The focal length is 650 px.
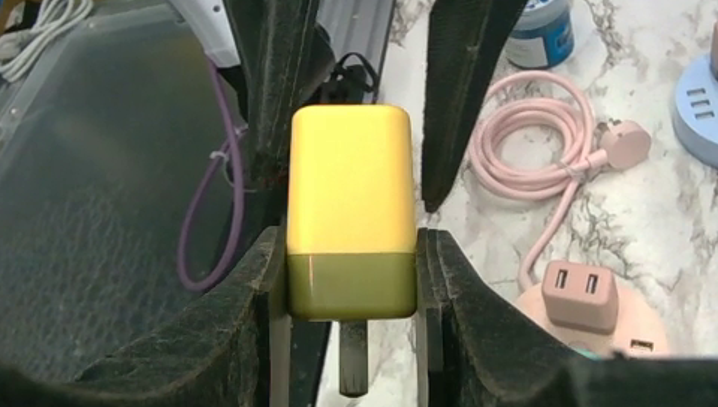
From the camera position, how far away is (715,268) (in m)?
0.431

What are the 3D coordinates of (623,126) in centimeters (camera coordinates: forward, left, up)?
(48.1, -20.2, 5.9)

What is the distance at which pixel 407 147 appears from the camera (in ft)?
0.448

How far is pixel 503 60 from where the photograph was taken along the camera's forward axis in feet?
2.013

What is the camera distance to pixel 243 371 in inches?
3.26

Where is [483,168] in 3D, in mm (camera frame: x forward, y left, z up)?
(532, -104, 30)

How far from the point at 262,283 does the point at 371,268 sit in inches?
1.13

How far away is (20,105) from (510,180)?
0.700 m

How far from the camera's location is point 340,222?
0.130 m

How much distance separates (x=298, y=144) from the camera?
134mm

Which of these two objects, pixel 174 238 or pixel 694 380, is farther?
pixel 174 238

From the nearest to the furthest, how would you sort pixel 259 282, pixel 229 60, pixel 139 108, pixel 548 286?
pixel 259 282 < pixel 548 286 < pixel 229 60 < pixel 139 108

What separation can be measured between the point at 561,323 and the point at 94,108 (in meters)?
0.644

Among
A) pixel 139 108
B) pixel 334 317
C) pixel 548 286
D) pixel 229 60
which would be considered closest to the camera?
pixel 334 317

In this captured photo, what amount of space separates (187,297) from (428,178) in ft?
1.534

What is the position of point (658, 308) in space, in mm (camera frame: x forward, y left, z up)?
(431, -202, -71)

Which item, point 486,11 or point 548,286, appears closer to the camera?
point 486,11

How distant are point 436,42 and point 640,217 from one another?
1.179ft

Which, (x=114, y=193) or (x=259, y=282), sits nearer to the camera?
(x=259, y=282)

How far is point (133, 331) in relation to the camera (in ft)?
1.922

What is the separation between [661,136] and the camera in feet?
1.648

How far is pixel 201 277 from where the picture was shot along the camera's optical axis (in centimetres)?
59.2

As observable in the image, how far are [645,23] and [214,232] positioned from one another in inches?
17.46
